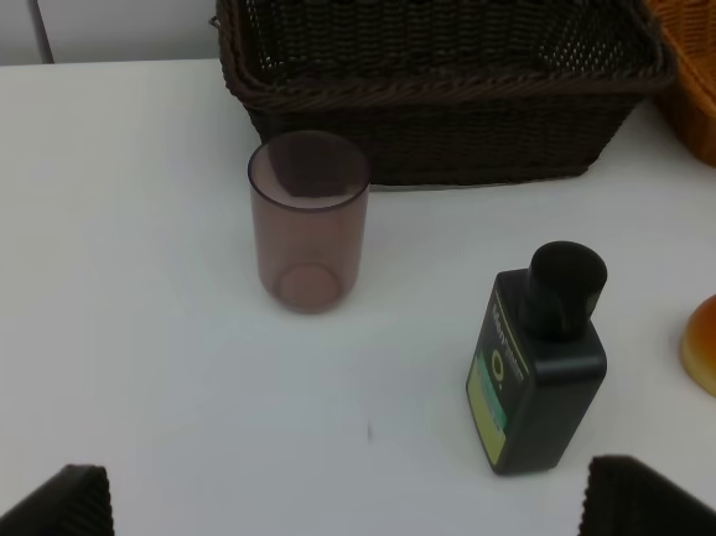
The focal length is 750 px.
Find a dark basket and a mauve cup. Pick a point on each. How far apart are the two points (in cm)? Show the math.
Dark basket: at (452, 92), depth: about 46.2 cm
Mauve cup: at (310, 176), depth: about 43.7 cm
Gap in the image plane: about 10.3 cm
Depth gap = 46.2 - 43.7 = 2.5 cm
Total distance = sqrt(gap in the image plane^2 + depth gap^2) = sqrt(10.3^2 + 2.5^2) = 10.6 cm
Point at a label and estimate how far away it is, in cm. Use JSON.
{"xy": [499, 370], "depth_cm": 37.3}
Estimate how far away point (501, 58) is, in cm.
63.0
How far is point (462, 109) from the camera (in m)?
0.478
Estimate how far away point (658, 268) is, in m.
0.509
